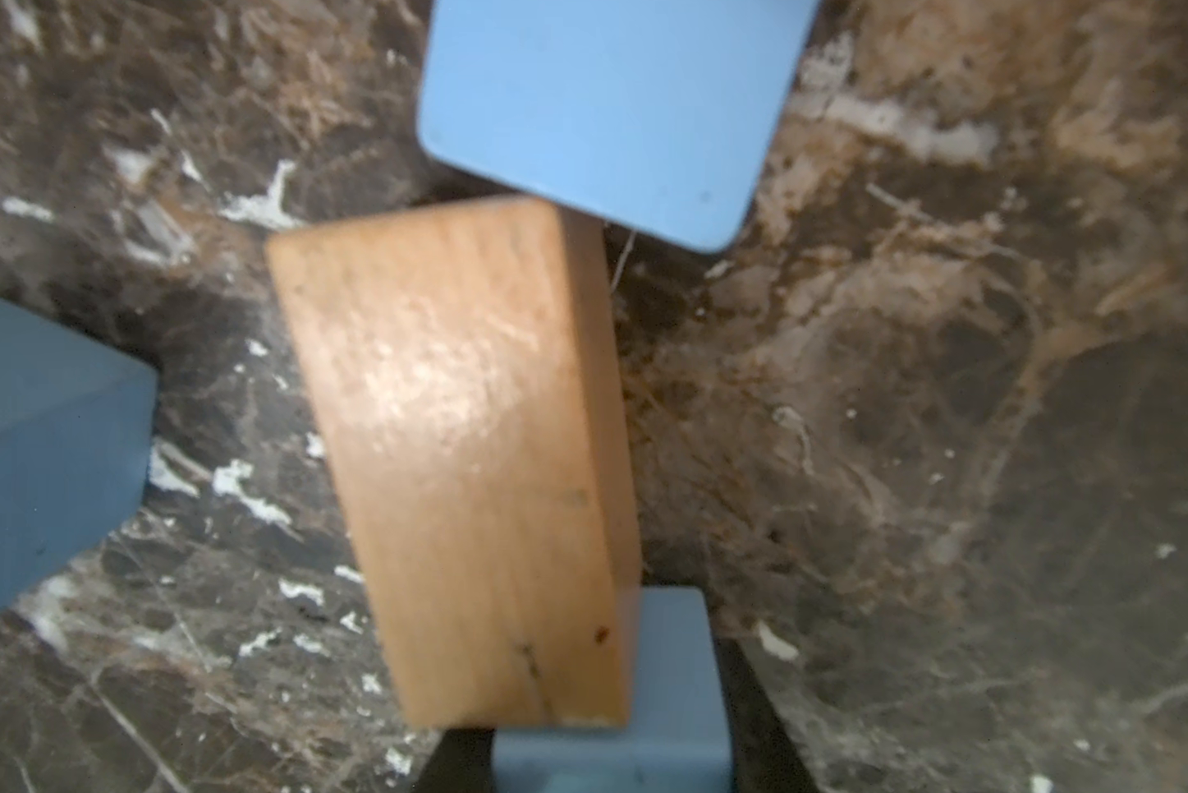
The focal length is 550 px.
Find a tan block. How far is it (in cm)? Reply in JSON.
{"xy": [448, 306], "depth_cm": 5.4}
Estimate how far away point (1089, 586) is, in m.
0.09
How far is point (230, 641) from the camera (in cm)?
11.1
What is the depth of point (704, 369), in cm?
8.4
